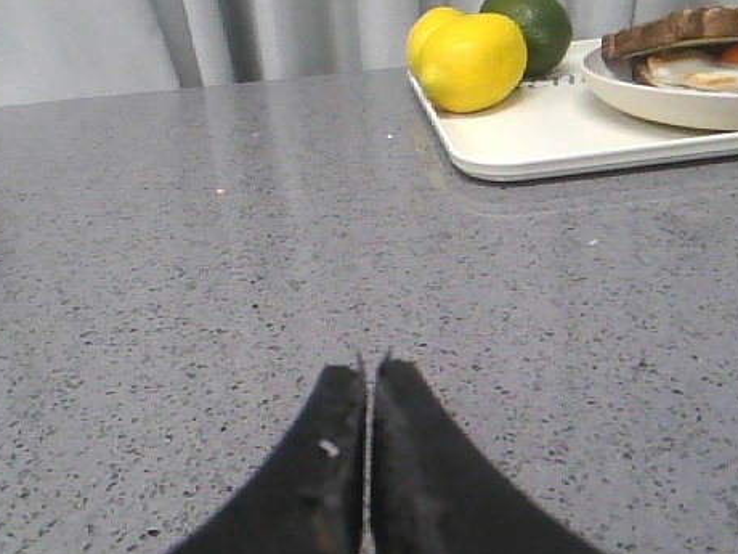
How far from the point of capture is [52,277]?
371mm

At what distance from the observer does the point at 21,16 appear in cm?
65.7

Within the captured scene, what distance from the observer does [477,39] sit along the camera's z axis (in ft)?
1.658

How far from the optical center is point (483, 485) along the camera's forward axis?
0.273 ft

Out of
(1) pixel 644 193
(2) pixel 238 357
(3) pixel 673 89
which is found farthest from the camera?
(3) pixel 673 89

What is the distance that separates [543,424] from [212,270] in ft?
0.588

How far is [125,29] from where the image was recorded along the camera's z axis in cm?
66.2

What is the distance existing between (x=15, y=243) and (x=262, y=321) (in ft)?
0.592

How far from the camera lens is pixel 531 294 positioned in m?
0.308

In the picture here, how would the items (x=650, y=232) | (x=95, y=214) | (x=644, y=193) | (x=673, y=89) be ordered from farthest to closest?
1. (x=673, y=89)
2. (x=95, y=214)
3. (x=644, y=193)
4. (x=650, y=232)

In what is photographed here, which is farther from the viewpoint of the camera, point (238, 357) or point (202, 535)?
point (238, 357)

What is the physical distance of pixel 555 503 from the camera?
0.213 m

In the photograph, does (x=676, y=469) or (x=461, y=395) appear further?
(x=461, y=395)

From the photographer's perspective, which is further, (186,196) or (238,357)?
(186,196)

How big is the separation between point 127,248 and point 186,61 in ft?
1.192

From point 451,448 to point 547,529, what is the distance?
18 millimetres

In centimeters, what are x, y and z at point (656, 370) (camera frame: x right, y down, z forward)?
(9.3, 3.0, 25.7)

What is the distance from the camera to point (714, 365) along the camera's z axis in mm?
257

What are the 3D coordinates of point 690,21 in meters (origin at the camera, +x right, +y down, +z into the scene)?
(0.183, -0.146, 0.445)

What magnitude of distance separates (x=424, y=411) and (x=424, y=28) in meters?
0.519

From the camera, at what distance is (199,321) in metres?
0.318

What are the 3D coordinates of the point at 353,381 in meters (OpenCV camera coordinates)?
(-0.002, 0.015, 0.115)

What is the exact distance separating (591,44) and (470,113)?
0.186 m
